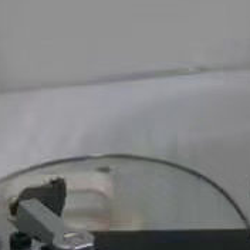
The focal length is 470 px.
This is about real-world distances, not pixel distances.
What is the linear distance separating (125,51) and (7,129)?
20.5cm

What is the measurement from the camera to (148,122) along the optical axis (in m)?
0.561

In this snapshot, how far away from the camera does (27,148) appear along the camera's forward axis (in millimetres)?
540

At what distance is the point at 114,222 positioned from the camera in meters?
0.348

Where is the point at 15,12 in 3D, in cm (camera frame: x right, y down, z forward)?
(-15.6, -16.1, 65.4)

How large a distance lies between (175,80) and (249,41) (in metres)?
0.122

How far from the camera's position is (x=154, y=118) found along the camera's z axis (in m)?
0.567

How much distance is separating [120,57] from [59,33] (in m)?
0.095

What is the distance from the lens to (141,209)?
0.409 meters

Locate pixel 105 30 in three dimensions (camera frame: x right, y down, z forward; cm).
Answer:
(-2.8, -13.7, 66.4)

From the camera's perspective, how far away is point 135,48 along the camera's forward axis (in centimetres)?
67.6

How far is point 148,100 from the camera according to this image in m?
0.617

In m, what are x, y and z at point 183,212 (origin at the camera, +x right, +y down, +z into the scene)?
(0.050, 0.072, 0.399)

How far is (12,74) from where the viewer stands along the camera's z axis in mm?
698

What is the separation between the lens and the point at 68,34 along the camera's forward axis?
0.668 metres

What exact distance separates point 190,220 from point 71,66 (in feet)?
1.212
